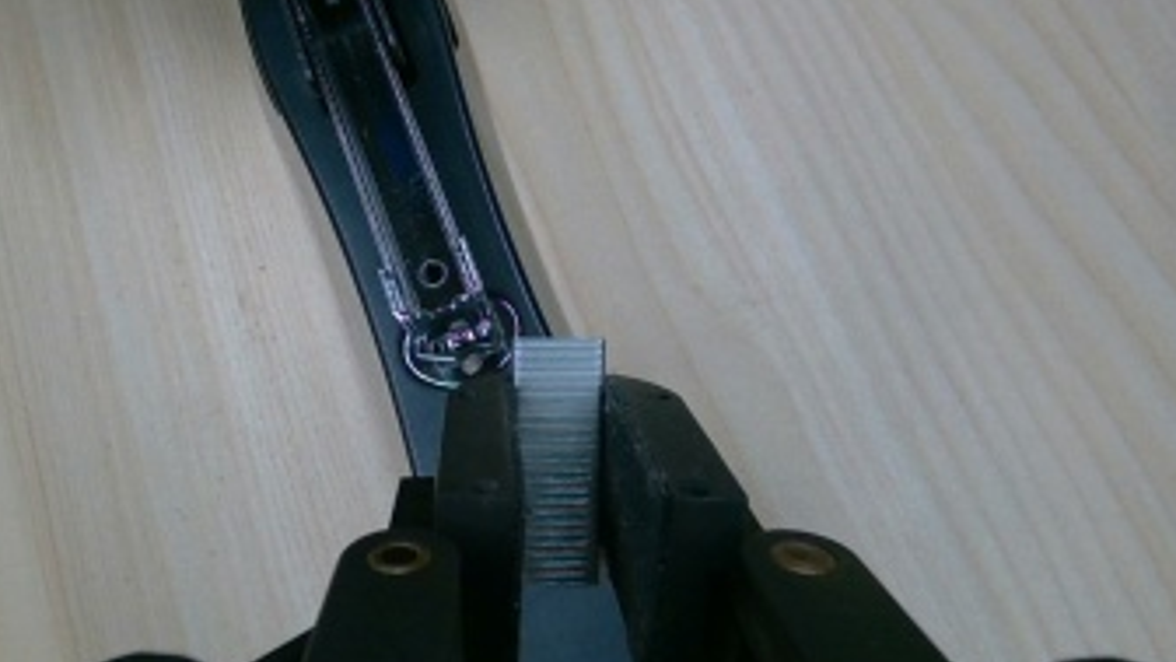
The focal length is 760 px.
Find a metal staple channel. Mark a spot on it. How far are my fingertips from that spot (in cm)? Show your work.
Where the fingertips would meet: pixel (552, 436), depth ≈ 11.2 cm
Metal staple channel: pixel (558, 362), depth ≈ 10.2 cm
Forward = object depth − fingertip depth = 10.2 − 11.2 = -1.0 cm
Right of the fingertips ≈ 0.0 cm
Down from the fingertips ≈ -1.0 cm
Straight-line distance = √(forward² + right² + down²) = √((-1.0)² + 0.0² + (-1.0)²) = 1.4 cm
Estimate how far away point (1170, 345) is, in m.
0.178
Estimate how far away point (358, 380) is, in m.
0.198
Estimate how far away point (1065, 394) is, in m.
0.179
